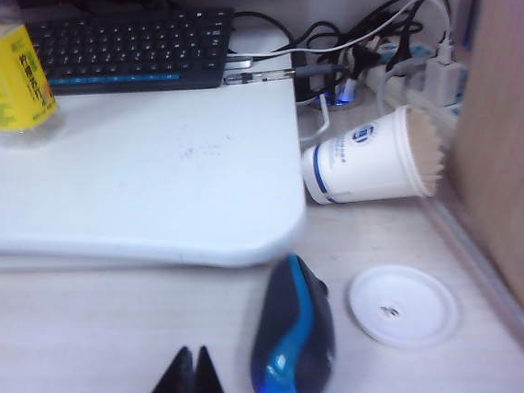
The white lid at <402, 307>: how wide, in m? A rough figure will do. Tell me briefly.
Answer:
The white lid at <402, 307> is roughly 0.07 meters across.
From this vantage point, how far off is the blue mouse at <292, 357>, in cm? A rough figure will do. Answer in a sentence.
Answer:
The camera is separated from the blue mouse at <292, 357> by 22 centimeters.
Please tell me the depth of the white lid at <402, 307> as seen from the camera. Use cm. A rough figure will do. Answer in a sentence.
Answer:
The camera sees the white lid at <402, 307> at a depth of 29 centimeters.
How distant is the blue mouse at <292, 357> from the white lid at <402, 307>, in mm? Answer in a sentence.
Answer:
The segment joining the white lid at <402, 307> and the blue mouse at <292, 357> has a length of 113 millimeters.
